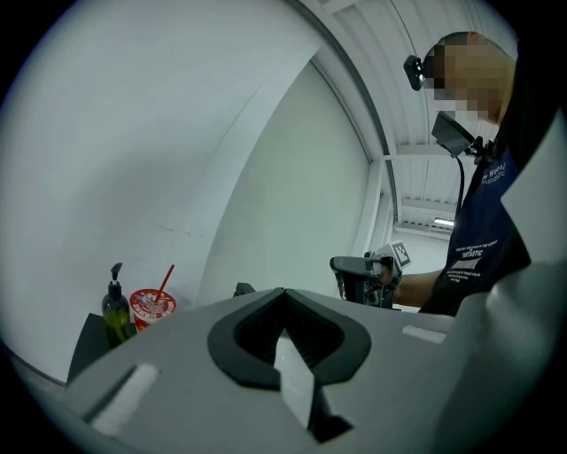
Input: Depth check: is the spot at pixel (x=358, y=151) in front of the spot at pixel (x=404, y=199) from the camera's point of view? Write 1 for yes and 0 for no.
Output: 1
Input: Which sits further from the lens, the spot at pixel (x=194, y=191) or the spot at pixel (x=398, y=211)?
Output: the spot at pixel (x=398, y=211)
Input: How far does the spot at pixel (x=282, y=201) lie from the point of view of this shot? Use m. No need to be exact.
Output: 0.7 metres
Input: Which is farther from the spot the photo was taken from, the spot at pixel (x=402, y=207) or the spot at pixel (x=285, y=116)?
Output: the spot at pixel (x=402, y=207)
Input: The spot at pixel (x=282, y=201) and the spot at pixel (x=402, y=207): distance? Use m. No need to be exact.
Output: 3.5 metres
